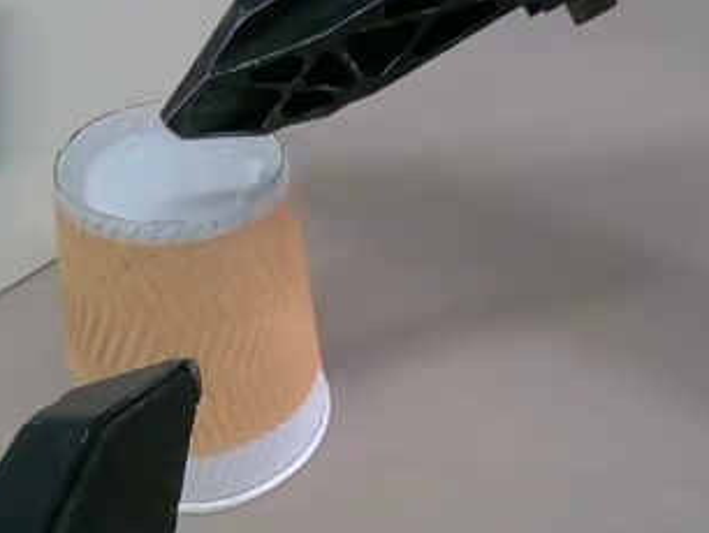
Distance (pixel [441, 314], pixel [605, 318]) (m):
0.054
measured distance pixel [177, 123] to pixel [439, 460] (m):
0.112
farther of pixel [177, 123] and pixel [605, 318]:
pixel [605, 318]
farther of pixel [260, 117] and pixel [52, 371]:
pixel [52, 371]
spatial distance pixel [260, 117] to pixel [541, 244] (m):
0.153
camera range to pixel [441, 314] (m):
0.296
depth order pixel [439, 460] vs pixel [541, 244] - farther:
pixel [541, 244]
